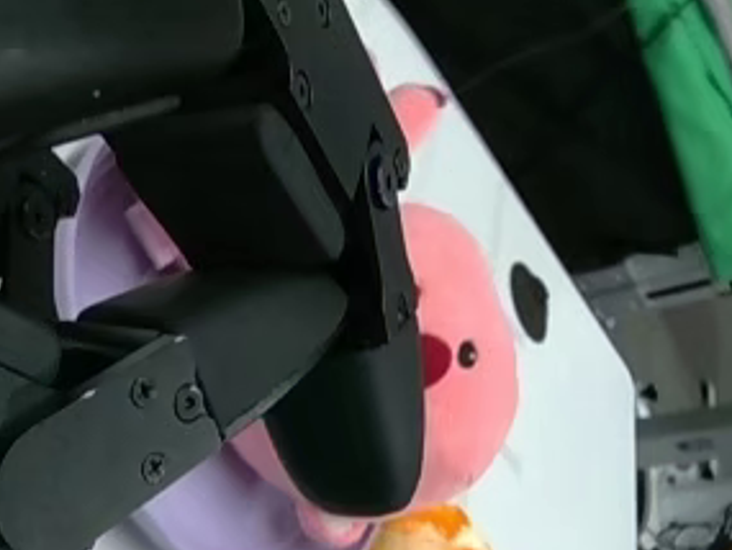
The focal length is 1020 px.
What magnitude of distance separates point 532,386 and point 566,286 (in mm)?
136

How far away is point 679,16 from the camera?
943mm

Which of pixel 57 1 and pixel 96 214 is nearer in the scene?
pixel 57 1

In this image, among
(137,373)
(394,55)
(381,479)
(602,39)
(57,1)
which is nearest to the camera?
(57,1)

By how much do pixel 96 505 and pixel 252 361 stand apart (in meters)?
0.03

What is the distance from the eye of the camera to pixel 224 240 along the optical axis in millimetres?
133

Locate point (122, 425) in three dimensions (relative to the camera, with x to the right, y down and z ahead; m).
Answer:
(-0.025, 0.015, 0.101)

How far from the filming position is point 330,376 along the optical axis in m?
0.15

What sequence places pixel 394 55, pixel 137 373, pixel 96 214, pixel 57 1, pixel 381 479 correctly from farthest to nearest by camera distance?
pixel 394 55
pixel 96 214
pixel 381 479
pixel 137 373
pixel 57 1

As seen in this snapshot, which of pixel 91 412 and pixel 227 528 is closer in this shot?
pixel 91 412

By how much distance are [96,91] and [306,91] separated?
5.3 centimetres

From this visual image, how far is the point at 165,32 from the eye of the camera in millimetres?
84

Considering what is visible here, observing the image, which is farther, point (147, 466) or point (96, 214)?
point (96, 214)

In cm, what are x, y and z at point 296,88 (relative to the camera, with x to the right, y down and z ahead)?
(-0.9, -2.3, 12.6)

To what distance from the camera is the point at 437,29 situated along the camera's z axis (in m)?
0.96

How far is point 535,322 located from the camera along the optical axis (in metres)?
0.74

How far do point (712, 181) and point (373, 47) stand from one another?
505mm

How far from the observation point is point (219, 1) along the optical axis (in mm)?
91

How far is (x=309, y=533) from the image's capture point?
411 millimetres

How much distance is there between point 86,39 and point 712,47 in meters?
1.01

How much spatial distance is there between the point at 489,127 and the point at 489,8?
0.414ft

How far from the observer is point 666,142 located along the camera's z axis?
100.7 centimetres

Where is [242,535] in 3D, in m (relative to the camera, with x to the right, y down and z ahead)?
(-0.048, 0.102, 0.389)
